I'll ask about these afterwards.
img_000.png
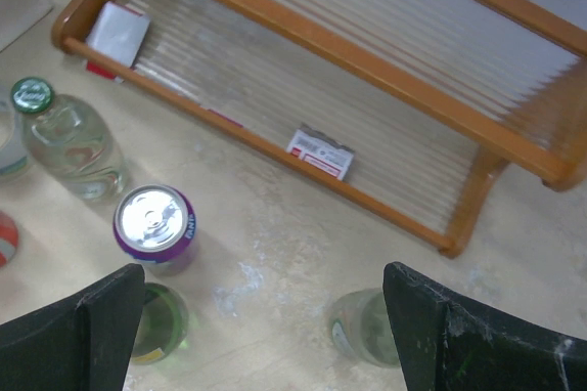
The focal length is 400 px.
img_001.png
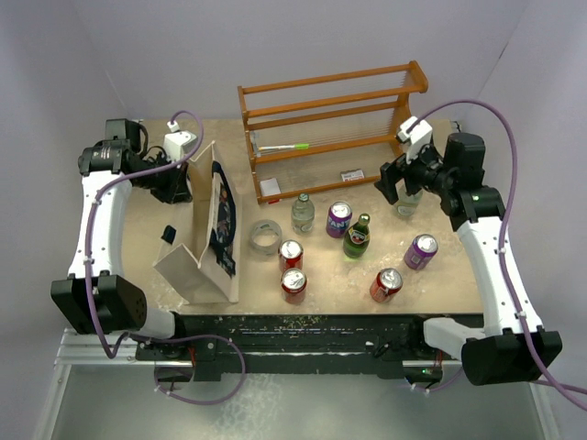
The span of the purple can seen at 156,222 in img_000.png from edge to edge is 2.5 inches.
